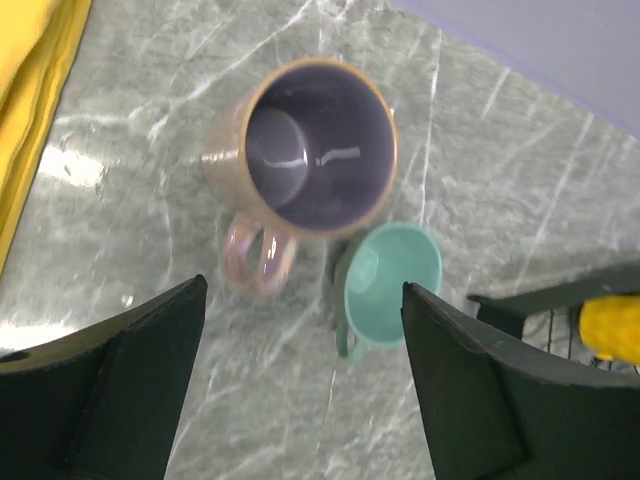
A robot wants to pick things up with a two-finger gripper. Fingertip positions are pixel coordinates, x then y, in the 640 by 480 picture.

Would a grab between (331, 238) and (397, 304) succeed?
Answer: Yes

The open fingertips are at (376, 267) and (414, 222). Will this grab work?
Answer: Yes

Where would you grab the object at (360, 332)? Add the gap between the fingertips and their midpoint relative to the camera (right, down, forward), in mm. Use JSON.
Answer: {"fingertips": [[329, 233], [402, 285]], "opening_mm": 90, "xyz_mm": [42, 16, 332]}

